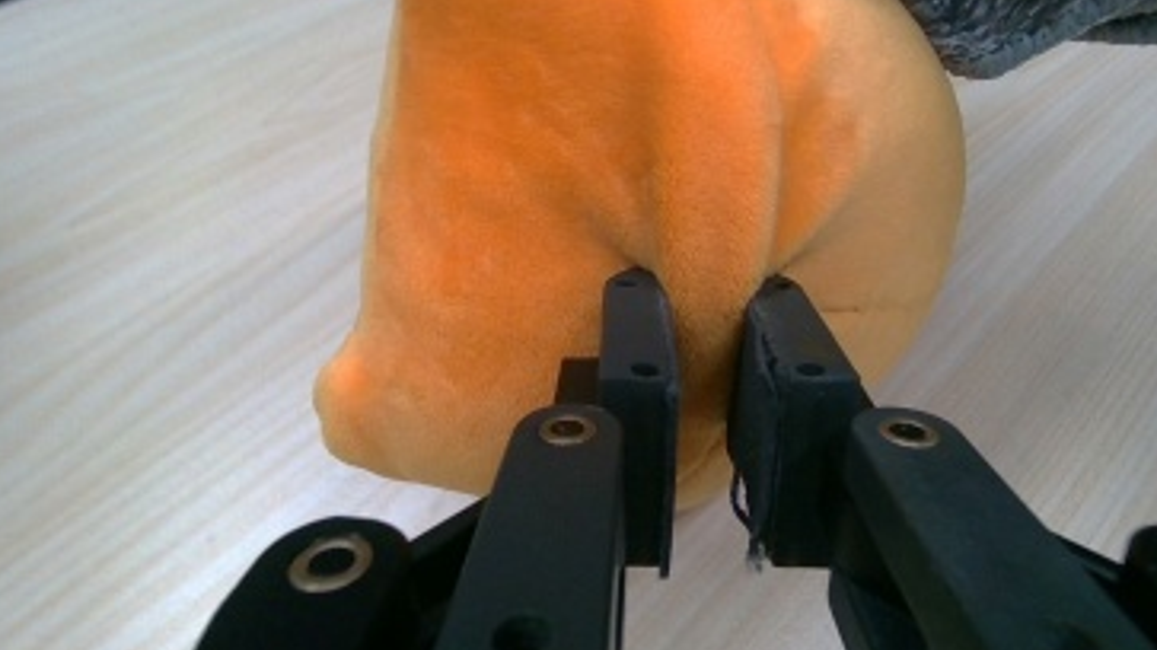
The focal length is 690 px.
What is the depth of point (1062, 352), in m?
0.201
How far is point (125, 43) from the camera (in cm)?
30.2
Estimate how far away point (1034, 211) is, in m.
0.234
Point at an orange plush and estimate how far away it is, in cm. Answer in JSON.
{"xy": [667, 109], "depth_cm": 8.8}
